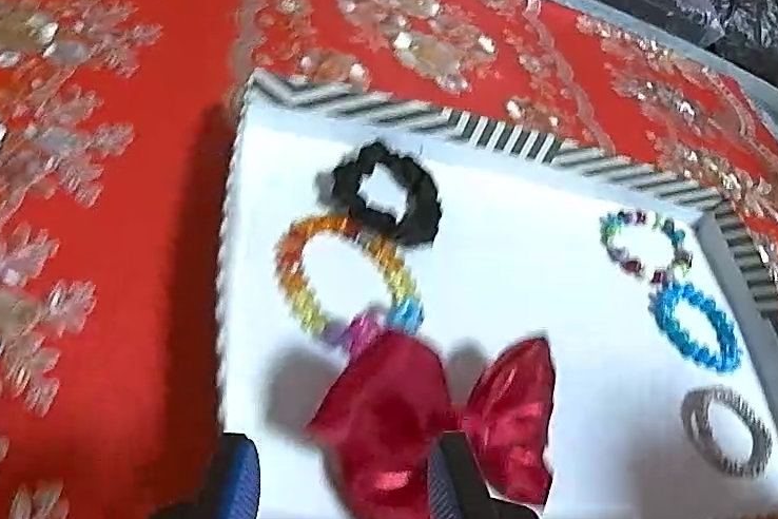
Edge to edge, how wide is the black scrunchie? 5.8 centimetres
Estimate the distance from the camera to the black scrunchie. 31.7 centimetres
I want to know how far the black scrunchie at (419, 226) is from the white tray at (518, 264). 5.8 centimetres
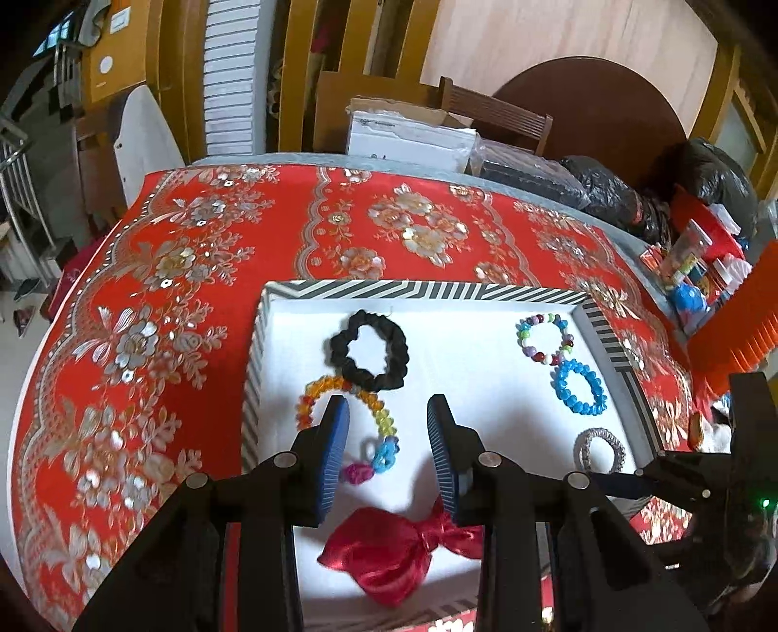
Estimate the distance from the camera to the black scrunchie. 20.9 centimetres
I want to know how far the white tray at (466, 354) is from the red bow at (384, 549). 16.5 centimetres
